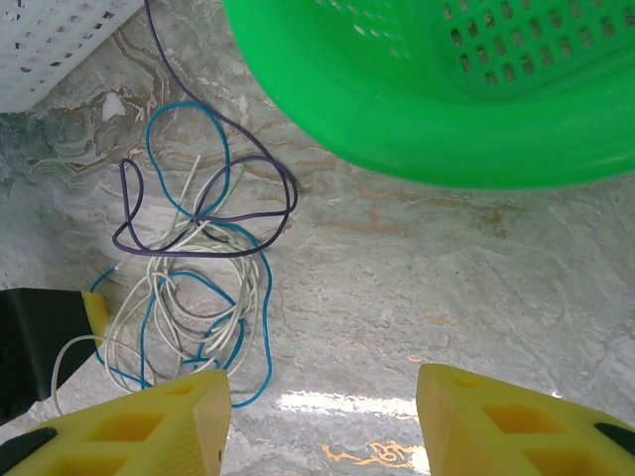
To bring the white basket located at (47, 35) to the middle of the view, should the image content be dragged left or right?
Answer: right
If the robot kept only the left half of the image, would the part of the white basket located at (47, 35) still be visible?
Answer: yes
